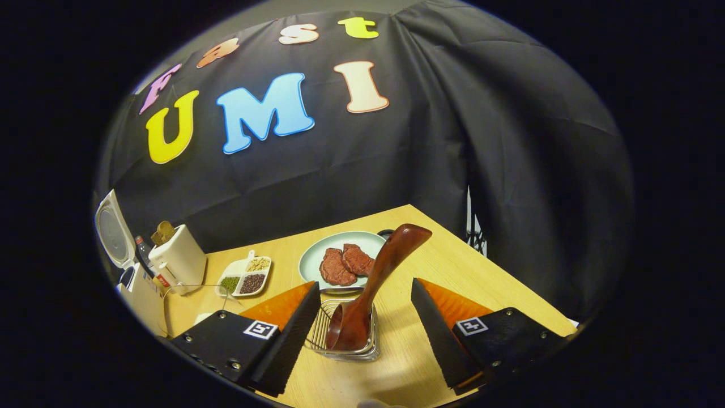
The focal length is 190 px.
**Locate the wooden spoon and estimate the distance from the camera (millimetres).**
[376, 277], 131 mm

**Between the surface at [296, 85] and the surface at [435, 271], which is nearer the lens?**
the surface at [435, 271]

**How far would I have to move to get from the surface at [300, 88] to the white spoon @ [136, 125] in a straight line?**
no white spoon in view

**Give me the depth of the surface at [387, 291].**
approx. 278 mm

